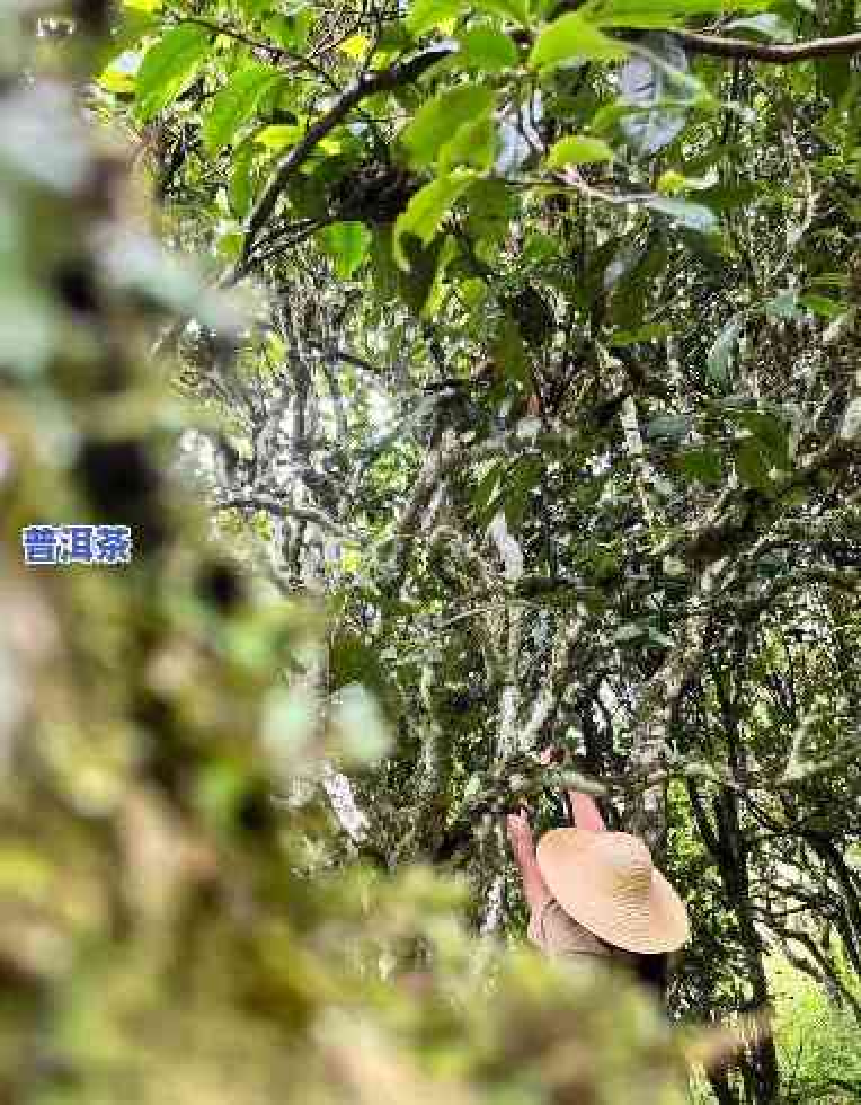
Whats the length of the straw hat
0.37 m.

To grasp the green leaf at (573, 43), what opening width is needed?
0.05 m.

